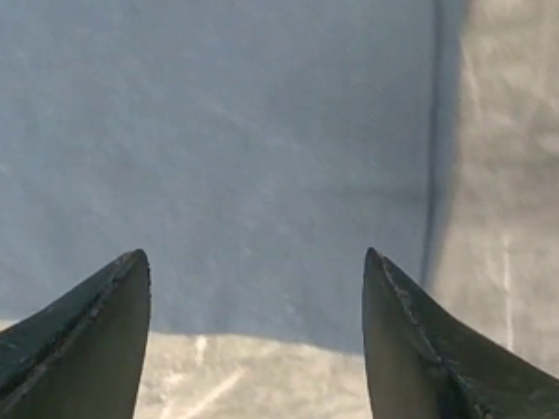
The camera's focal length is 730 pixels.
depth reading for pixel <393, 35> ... 18.1 cm
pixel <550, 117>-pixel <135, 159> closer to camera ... Pixel <550, 117>
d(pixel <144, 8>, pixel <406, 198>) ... 8.8 cm
